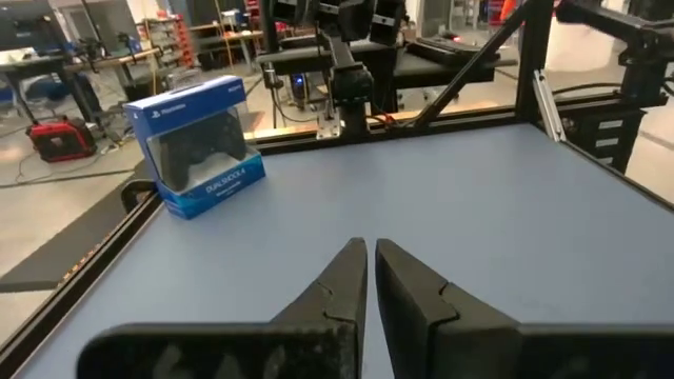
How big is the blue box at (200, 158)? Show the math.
True size ≈ 20.3 cm
Opposite edges: (181, 89), (214, 204)
Apparent size = sqrt((214 - 181)^2 + (204 - 89)^2) = 120 px
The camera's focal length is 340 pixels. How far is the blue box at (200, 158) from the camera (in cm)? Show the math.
Distance from the camera = focal length * true size / apparent size = 340 * 20.3 / 120 = 57.5 cm
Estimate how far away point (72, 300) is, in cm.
42.3
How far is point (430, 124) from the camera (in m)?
0.777
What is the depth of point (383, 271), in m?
0.089
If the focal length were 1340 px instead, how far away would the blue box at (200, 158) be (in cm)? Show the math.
Distance from the camera = focal length * true size / apparent size = 1340 * 20.3 / 120 = 226.7 cm
